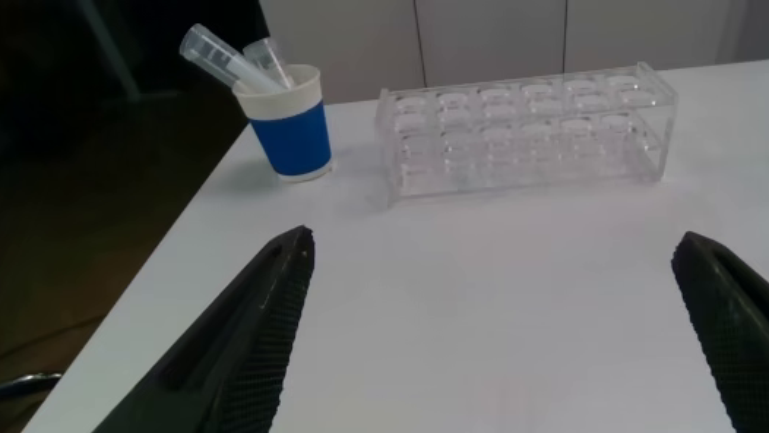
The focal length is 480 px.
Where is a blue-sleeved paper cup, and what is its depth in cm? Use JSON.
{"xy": [287, 114], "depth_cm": 41.6}
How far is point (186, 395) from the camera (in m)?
0.071
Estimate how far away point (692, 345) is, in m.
0.274
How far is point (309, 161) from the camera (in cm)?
45.4
